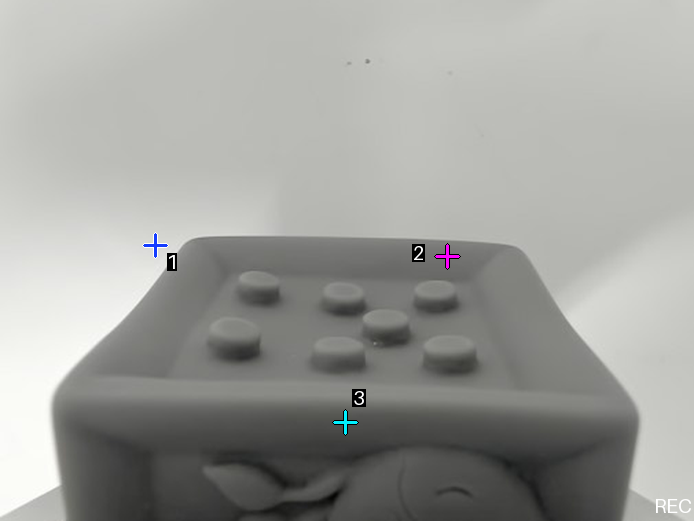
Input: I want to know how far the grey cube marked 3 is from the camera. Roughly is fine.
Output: 3 inches
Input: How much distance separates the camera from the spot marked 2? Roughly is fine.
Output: 4 inches
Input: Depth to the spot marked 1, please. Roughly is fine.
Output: 6 inches
